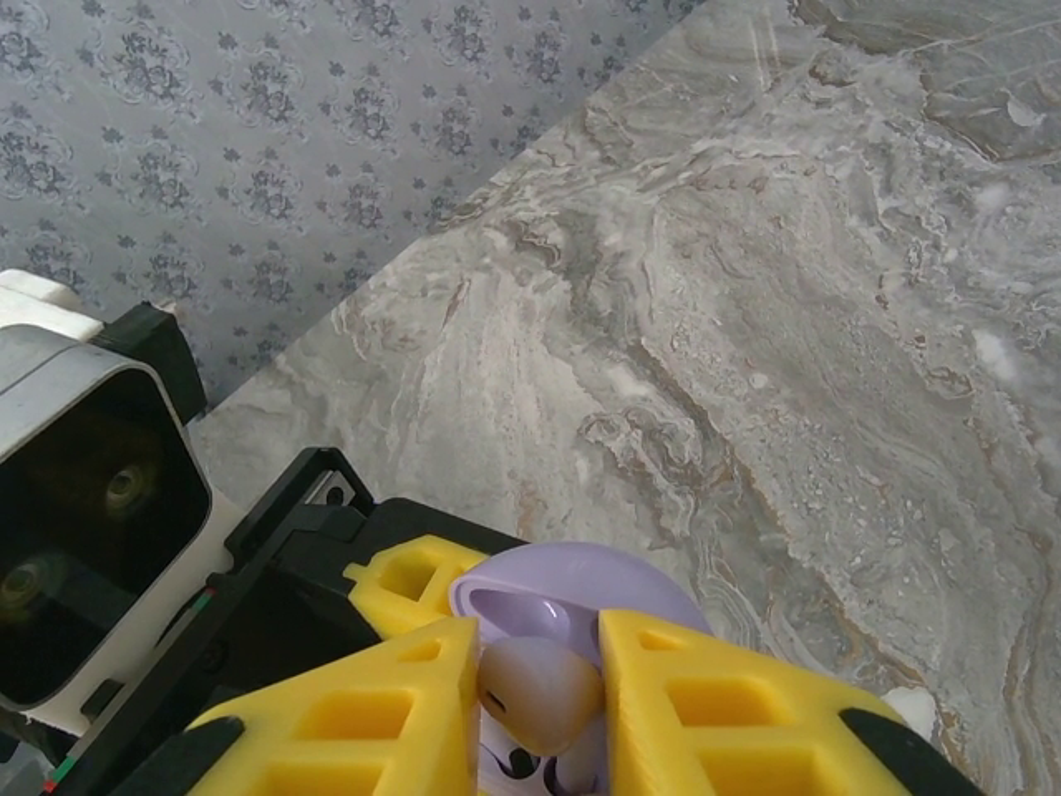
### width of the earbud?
1.7 cm

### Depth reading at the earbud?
8.6 cm

